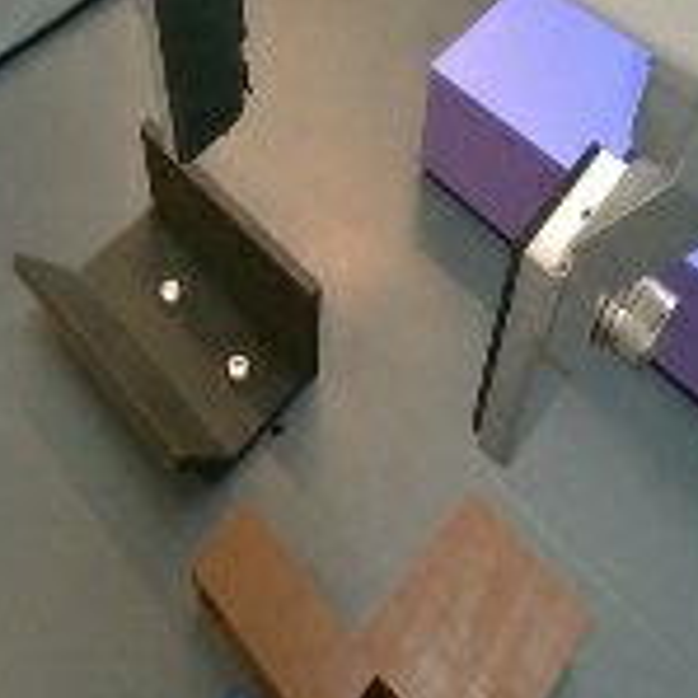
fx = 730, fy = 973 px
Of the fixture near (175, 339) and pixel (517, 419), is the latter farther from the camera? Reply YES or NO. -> NO
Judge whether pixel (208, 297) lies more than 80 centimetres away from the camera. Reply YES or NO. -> NO
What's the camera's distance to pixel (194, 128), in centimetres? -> about 16.6 centimetres
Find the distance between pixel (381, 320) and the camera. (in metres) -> about 0.377 metres
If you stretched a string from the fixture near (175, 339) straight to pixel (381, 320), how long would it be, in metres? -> about 0.104 metres
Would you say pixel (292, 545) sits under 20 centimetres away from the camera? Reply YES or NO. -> NO
